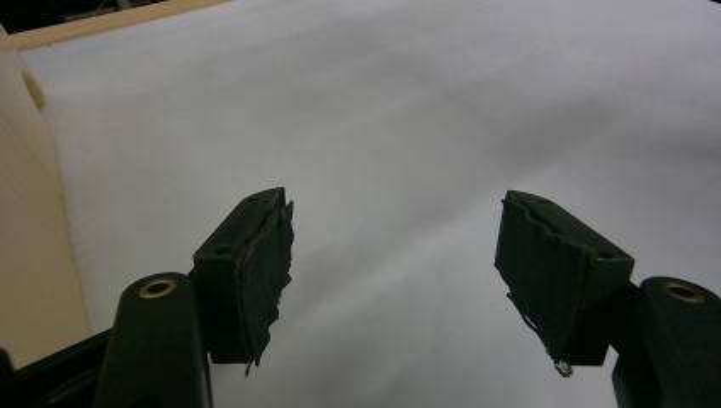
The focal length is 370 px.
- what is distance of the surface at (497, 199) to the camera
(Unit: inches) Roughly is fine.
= 8
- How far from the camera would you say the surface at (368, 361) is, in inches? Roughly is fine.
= 6
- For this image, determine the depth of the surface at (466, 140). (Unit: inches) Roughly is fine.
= 10
